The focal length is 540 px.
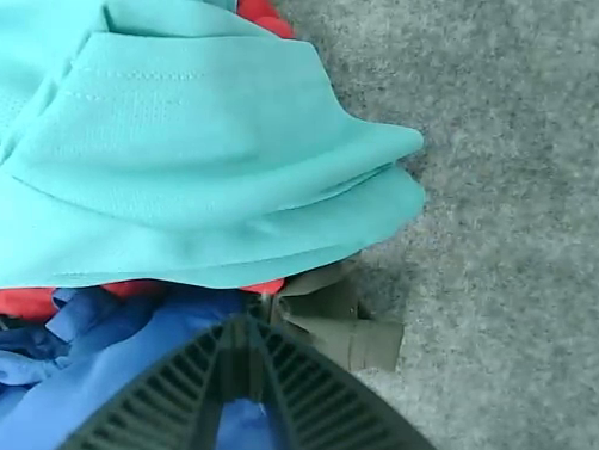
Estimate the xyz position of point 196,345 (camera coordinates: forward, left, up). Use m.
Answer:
(0.116, 0.023, -0.026)

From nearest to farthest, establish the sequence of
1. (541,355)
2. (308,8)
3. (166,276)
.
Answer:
1. (166,276)
2. (308,8)
3. (541,355)

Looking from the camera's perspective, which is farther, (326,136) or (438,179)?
(438,179)

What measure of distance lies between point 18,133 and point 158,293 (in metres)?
0.090

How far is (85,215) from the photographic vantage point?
0.141 metres

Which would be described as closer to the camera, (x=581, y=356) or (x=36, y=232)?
(x=36, y=232)

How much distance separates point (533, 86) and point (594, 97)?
0.026 metres

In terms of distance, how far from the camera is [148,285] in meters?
0.205

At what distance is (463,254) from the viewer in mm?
244

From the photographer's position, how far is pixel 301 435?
0.294 ft

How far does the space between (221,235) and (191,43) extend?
0.057 meters

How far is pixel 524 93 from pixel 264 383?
0.594ft

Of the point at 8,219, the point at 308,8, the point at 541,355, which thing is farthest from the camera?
the point at 541,355

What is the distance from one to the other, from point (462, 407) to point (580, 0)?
18.4 centimetres

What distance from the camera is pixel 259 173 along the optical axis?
16.6 centimetres

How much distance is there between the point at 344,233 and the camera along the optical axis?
191 mm

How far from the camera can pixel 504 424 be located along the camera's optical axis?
0.256 meters

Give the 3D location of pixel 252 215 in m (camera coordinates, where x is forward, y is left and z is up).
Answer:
(0.168, 0.015, 0.003)

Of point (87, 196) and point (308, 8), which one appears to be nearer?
point (87, 196)

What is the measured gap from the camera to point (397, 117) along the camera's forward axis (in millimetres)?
235

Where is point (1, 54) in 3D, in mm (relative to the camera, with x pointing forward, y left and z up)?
(149, 83, 47)

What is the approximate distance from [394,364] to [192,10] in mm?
143

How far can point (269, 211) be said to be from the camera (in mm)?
172
